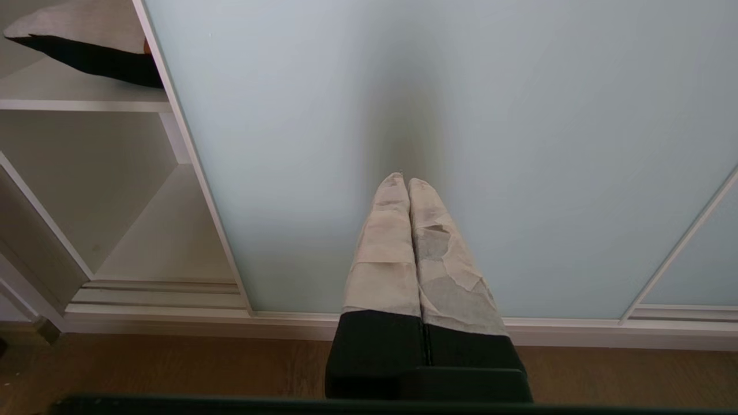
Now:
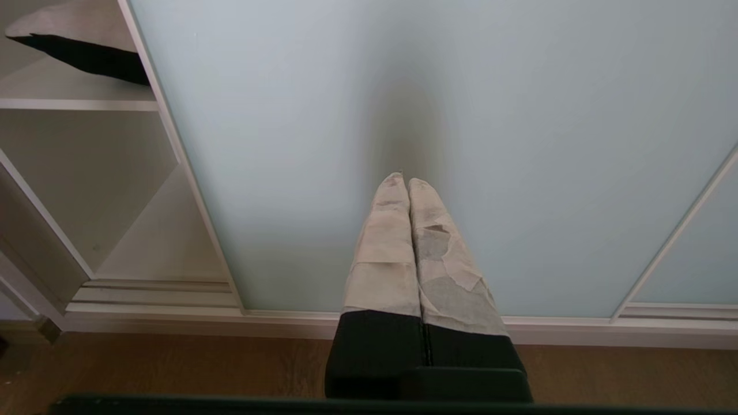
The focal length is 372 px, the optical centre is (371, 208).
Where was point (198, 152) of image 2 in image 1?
[198, 152]
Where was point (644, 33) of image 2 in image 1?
[644, 32]
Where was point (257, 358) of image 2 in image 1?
[257, 359]
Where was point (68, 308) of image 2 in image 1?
[67, 309]
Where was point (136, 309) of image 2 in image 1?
[135, 310]
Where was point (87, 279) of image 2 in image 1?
[87, 280]
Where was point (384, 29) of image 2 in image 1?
[384, 29]
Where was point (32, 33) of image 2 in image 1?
[31, 34]
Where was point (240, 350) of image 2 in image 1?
[239, 351]
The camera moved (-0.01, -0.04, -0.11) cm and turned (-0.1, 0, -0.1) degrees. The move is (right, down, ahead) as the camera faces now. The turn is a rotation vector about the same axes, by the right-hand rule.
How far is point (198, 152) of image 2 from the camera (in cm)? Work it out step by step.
Match in image 1: (198, 152)
Lens distortion: small
With the camera's turn undone = (198, 152) rotated by (0.1, 0, 0.1) degrees = (198, 151)
Parallax in y = 151 - 152 = -1 px, too small to triangulate
Depth by eye: about 56.6 cm
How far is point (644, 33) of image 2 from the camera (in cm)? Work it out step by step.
Match in image 1: (644, 32)
Lens distortion: small
With the camera's turn undone = (644, 32) rotated by (0.1, 0, 0.1) degrees = (645, 32)
Parallax in x = 645 - 644 = 1 px, too small to triangulate
Depth by eye: about 44.1 cm
